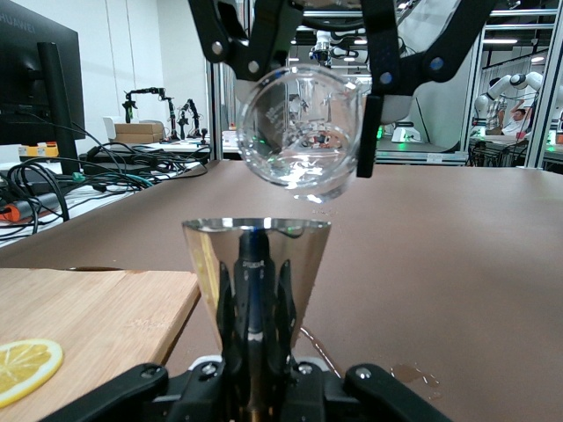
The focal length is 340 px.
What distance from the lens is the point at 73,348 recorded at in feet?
0.74

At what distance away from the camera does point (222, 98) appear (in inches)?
49.33

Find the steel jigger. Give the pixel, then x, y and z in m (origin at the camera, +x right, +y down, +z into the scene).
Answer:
[257,257], at (-0.007, 0.011, 0.092)

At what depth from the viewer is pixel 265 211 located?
628mm

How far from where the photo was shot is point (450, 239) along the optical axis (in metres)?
0.49

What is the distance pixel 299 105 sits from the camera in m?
0.21

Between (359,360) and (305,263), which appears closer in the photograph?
(305,263)

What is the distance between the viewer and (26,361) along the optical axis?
0.683 feet

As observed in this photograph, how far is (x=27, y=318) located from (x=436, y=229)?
520mm

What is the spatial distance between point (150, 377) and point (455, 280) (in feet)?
1.12

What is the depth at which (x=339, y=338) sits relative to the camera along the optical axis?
267 mm

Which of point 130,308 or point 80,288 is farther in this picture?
point 80,288

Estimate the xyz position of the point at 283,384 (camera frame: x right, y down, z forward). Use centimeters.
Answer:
(0.0, 5.1, 10.1)

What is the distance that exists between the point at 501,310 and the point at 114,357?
1.050 feet

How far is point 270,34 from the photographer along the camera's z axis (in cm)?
19.6

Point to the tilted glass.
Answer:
(301, 132)

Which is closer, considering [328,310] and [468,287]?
[328,310]

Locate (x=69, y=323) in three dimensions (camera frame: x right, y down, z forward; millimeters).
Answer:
(-160, 81, 251)

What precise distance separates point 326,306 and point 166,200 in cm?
48.9
